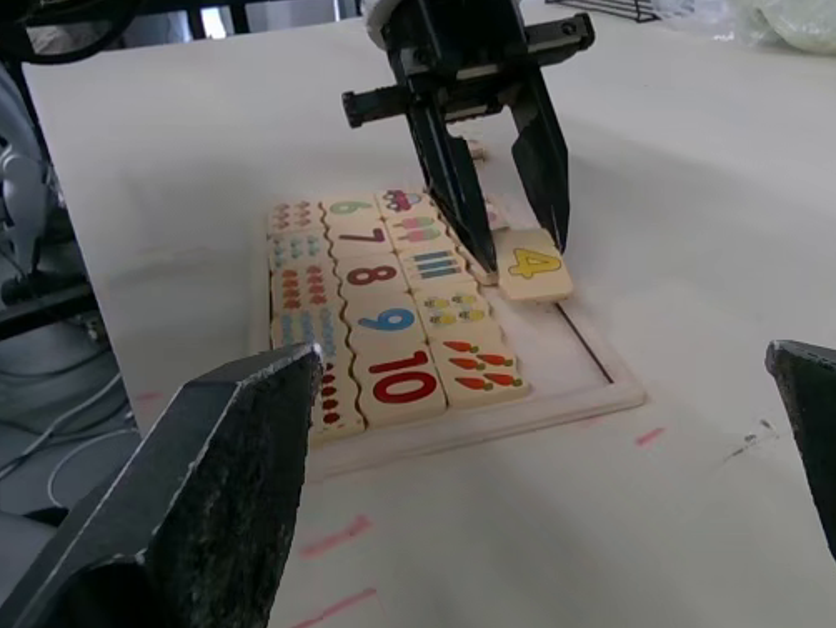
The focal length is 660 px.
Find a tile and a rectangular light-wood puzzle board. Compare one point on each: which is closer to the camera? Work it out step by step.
Tile: at (533, 275), depth ≈ 27.0 cm
Rectangular light-wood puzzle board: at (440, 363), depth ≈ 24.6 cm
Depths: 24.6 < 27.0
Closer to the camera: rectangular light-wood puzzle board
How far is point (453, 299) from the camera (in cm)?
28.3
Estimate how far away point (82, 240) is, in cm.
34.4
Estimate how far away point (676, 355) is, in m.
0.253
